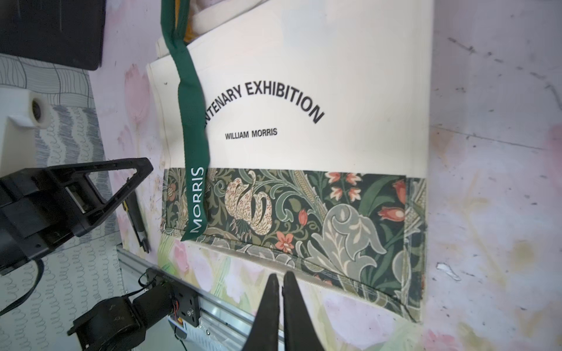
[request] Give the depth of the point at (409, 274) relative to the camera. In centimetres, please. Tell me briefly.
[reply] I'd estimate 14.2 cm.
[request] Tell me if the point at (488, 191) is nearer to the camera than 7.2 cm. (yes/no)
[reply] no
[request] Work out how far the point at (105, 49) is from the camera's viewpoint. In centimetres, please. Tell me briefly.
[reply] The depth is 45.5 cm.
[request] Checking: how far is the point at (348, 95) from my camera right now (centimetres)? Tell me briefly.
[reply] The camera is 16.4 cm from the point at (348, 95).
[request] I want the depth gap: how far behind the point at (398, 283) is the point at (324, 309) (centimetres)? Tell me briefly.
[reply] I'd say 9.0 cm.
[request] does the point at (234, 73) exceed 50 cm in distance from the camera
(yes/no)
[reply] no
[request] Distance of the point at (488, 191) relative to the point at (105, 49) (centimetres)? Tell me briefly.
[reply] I'd say 69.6 cm.
